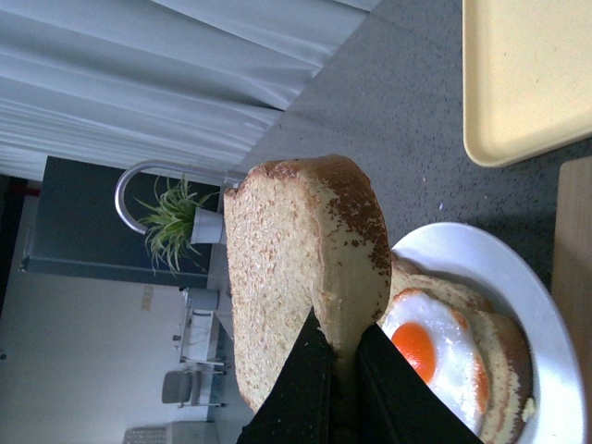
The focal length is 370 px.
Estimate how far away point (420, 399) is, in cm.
6.5
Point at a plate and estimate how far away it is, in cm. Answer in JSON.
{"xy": [461, 253], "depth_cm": 23.5}
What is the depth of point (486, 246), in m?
0.211
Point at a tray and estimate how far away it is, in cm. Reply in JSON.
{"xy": [527, 50], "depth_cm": 23.4}
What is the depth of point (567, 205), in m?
0.186
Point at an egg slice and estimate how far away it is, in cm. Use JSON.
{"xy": [430, 333], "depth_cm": 23.2}
